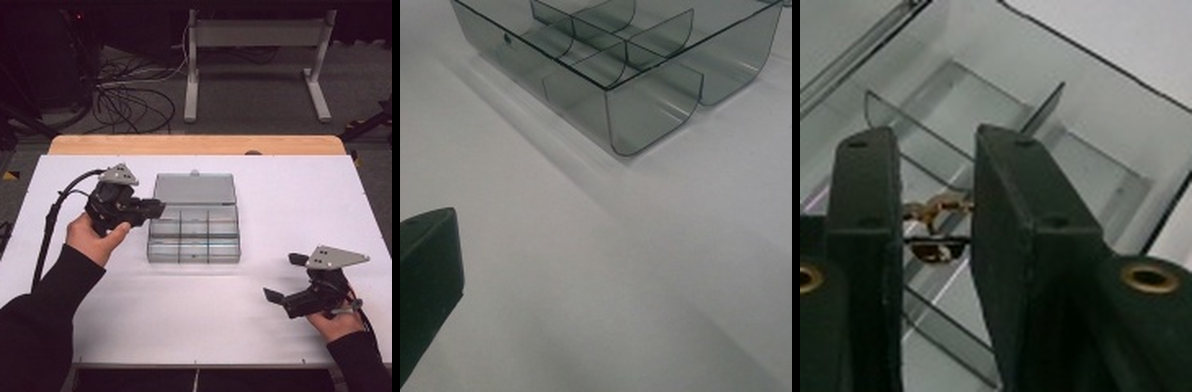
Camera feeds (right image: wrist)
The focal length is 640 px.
The depth of the spot at [1146, 74] is 13.0 inches.
Measured from the camera, the box at pixel [1131, 154] is 11.4 inches away.
Measured point to point, the box at pixel [1131, 154] and the spot at [966, 80] are 3.2 inches apart.
The image puts the spot at [1001, 7] at a depth of 10.6 inches.
The segment joining the spot at [1146, 74] and the spot at [1098, 175] has a length of 2.8 inches.
The depth at the spot at [1098, 175] is 11.4 inches.
The distance separating the spot at [1154, 60] and the spot at [1108, 311] is roughly 11.1 inches.
Along the camera's viewing axis, the spot at [972, 104] is 11.6 inches out.
